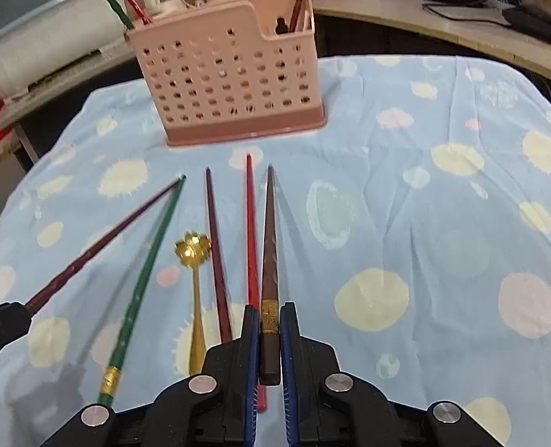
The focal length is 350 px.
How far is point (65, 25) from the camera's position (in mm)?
579

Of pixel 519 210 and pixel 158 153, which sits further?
pixel 158 153

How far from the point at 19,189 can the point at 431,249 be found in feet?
1.636

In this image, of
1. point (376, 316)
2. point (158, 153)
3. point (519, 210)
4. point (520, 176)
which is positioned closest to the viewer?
point (376, 316)

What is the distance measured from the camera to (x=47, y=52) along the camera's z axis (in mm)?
591

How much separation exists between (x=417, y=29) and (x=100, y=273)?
678mm

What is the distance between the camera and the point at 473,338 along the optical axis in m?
0.172

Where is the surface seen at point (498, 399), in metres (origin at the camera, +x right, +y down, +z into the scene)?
(0.122, 0.095, 0.143)

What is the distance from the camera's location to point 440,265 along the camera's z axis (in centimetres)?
21.1

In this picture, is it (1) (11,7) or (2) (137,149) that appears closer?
(2) (137,149)

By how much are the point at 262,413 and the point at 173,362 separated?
65mm

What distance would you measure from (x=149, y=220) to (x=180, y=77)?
5.95 inches

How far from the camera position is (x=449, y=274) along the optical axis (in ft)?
0.672

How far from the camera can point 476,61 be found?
0.401 meters

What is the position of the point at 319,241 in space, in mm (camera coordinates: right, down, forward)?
(32, 13, 248)

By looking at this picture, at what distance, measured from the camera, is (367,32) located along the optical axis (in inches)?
31.66

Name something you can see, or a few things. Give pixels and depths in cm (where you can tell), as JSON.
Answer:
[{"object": "brown chopstick", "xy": [269, 264]}, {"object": "green chopstick", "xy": [139, 297], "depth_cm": 23.5}]

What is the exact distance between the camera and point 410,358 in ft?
0.570
